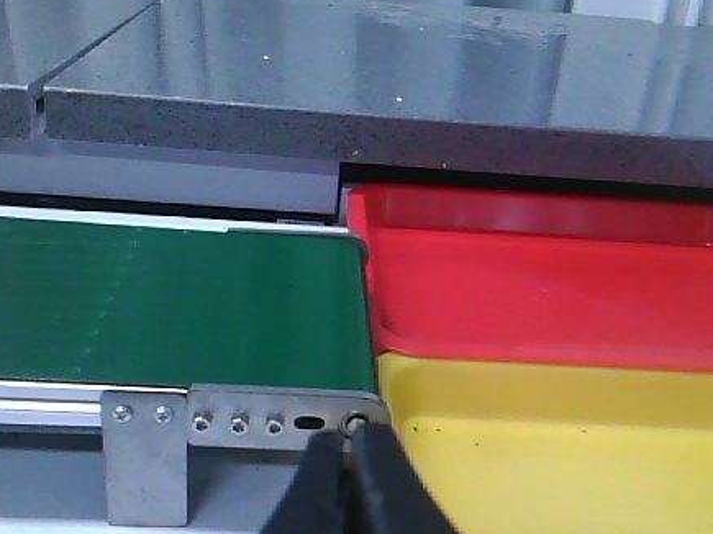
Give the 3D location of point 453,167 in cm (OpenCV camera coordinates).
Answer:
(7.4, -7.6, 61.6)

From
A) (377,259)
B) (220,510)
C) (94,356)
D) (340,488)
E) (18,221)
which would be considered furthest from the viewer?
(377,259)

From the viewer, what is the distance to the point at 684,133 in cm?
61.7

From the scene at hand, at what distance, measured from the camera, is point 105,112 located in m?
0.589

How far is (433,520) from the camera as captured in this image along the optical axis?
0.284ft

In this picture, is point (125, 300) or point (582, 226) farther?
point (582, 226)

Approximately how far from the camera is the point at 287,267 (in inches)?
16.50

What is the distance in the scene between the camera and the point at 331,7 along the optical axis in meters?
1.028

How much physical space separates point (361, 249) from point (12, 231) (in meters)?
0.187

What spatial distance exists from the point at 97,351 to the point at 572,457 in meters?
0.234

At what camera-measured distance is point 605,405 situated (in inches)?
16.86

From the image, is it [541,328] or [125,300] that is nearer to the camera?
[125,300]

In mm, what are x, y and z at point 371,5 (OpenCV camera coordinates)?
(19, -346, 1073)

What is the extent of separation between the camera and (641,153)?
0.613 m

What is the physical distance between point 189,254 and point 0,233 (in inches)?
3.95

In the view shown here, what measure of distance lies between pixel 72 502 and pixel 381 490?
302 millimetres

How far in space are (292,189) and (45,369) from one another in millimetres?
340

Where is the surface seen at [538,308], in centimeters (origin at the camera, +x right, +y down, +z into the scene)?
(12.2, 2.8, 54.5)

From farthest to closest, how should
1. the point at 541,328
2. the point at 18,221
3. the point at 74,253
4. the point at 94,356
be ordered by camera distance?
the point at 541,328
the point at 18,221
the point at 74,253
the point at 94,356

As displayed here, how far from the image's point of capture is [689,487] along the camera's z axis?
39.3 cm

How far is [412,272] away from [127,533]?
0.296 meters

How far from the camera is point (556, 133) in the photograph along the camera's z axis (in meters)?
0.604

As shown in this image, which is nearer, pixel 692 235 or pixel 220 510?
pixel 220 510
